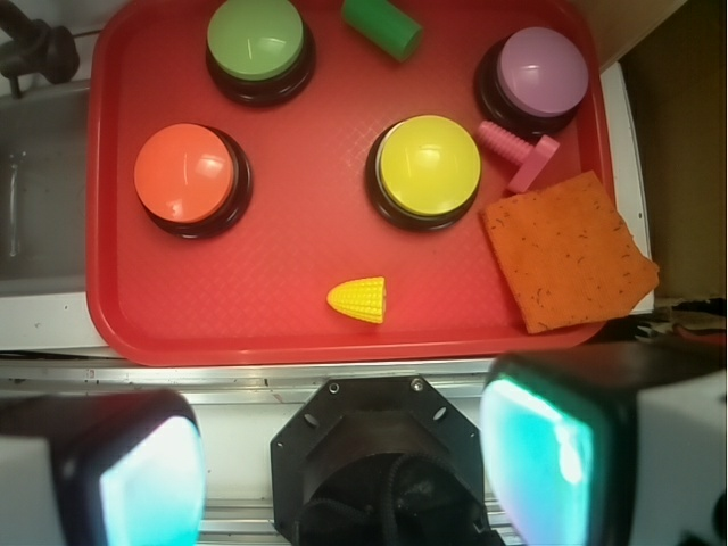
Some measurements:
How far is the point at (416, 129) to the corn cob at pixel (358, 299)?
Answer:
12.8 cm
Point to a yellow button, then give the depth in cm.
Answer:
(428, 167), 26.1 cm
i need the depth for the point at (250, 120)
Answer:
29.2 cm
